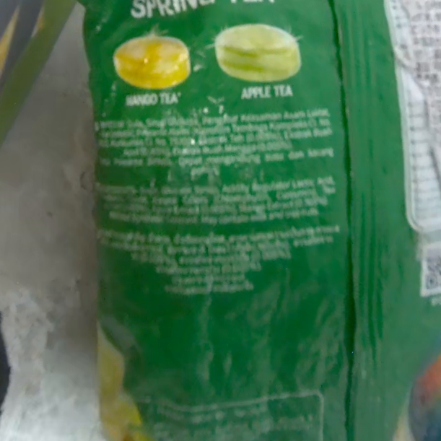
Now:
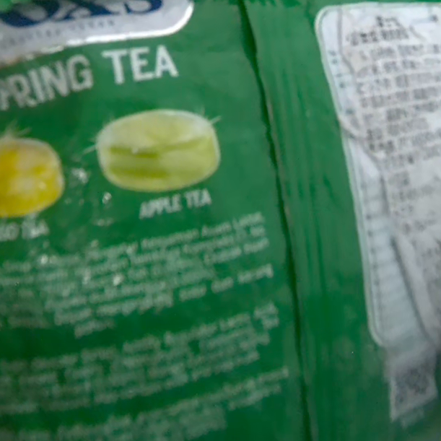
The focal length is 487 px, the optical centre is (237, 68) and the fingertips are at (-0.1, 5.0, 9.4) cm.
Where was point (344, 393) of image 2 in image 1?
[381, 255]
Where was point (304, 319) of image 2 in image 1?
[354, 192]
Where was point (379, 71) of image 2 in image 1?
[431, 18]
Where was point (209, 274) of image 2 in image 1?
[287, 146]
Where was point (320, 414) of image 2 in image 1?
[361, 266]
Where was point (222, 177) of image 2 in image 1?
[301, 78]
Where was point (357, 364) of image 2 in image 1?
[393, 236]
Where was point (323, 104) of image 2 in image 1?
[382, 38]
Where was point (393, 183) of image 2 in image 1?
[434, 107]
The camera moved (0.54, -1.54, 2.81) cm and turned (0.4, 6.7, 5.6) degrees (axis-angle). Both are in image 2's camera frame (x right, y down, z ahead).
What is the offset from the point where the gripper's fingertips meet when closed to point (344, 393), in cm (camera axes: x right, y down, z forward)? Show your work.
In image 1: (381, 255)
Lens distortion: small
With the camera's turn undone = (381, 255) rotated by (-0.4, -6.7, -5.6) degrees = (338, 242)
Shift in y = 242 - 393 = -151 px
Pixels from centre = 242 - 68 = 174 px
Depth = (focal length × move down - pixels from centre × move ahead) / shift = (487 × (-1.54) - 174 × 2.81) / (-151) = (-749.98 - 488.94) / (-151) = -1238.92 / (-151) = 8.2 cm
Right of the camera ≈ 1.8 cm
Down from the camera ≈ 5.2 cm
From the fingertips = (right, down, depth) - fingertips = (1.8, 5.2, 8.2) - (-0.1, 5.0, 9.4) = (1.9, 0.2, -1.2) cm
Between the fingers? yes
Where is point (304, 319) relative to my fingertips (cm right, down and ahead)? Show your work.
In image 1: (354, 192)
Lens distortion: small
With the camera's turn undone = (354, 192) rotated by (-0.4, -6.7, -5.6) degrees = (307, 184)
Shift in y = 184 - 319 = -135 px
Pixels from centre = 184 - 68 = 116 px
Depth = (focal length × move down - pixels from centre × move ahead) / shift = (487 × (-1.54) - 116 × 2.81) / (-135) = (-749.98 - 325.96) / (-135) = -1075.94 / (-135) = 8.0 cm
Right of the camera ≈ 1.1 cm
Down from the camera ≈ 3.9 cm
From the fingertips = (right, down, depth) - fingertips = (1.1, 3.9, 8.0) - (-0.1, 5.0, 9.4) = (1.2, -1.1, -1.4) cm
Between the fingers? maybe
